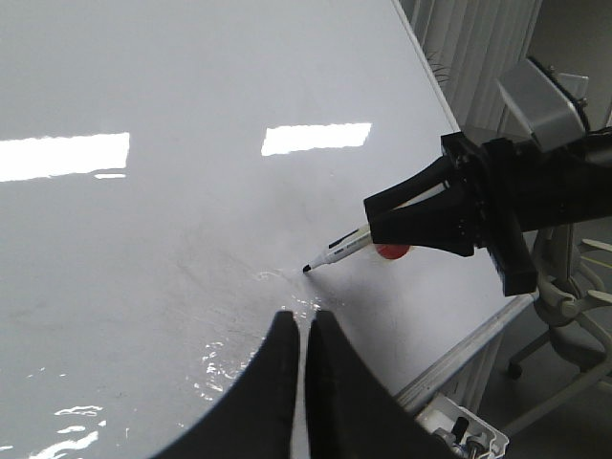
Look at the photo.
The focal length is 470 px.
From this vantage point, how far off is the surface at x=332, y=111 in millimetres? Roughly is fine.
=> It's about 520 mm away.
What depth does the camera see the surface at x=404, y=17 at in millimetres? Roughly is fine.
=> Roughly 763 mm.
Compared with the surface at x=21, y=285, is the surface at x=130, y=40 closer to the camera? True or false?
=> False
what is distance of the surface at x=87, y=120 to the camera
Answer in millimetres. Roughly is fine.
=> 315 mm.
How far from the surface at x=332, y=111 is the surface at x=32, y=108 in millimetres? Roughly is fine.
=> Looks like 303 mm.
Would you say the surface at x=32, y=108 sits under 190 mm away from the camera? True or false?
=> False
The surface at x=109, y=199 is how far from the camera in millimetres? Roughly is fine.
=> It's about 304 mm away.
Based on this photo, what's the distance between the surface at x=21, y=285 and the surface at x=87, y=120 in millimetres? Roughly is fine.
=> That's roughly 117 mm.
